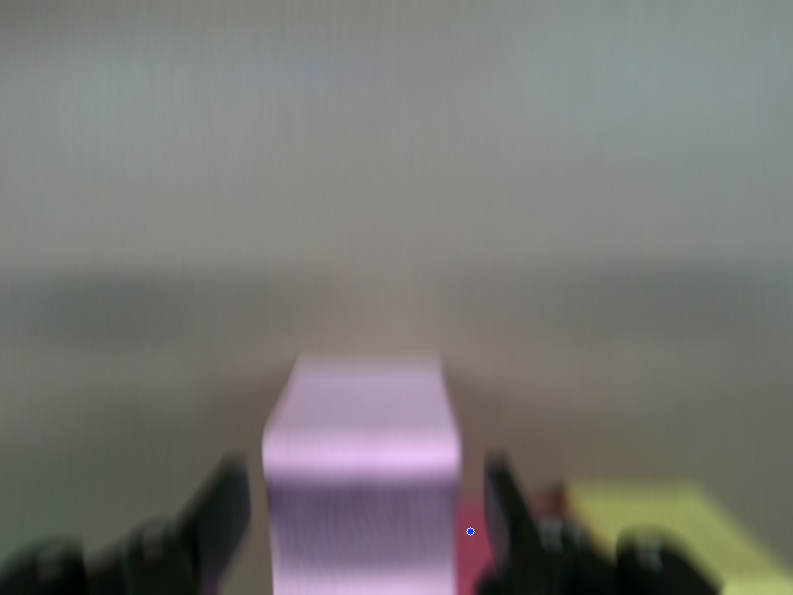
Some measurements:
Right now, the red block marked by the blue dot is 6.8 cm from the gripper tips.
